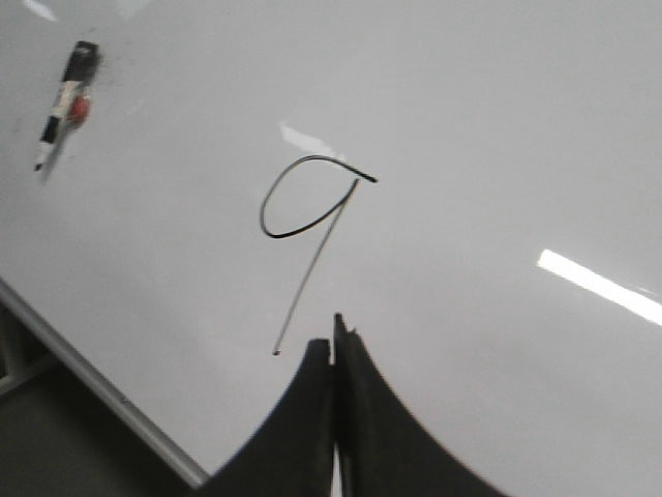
For the log: distance between point (260, 444) and point (241, 435), in millimeters? Tell me briefly. -> Close to 388 mm.
Estimate how far from the lens point (241, 435) is. (in millimeters) Tell me briefly. -> Close to 430 mm.
Is it point (330, 159) or point (320, 483) that's closer to the camera? Tell me briefly. -> Point (320, 483) is in front.
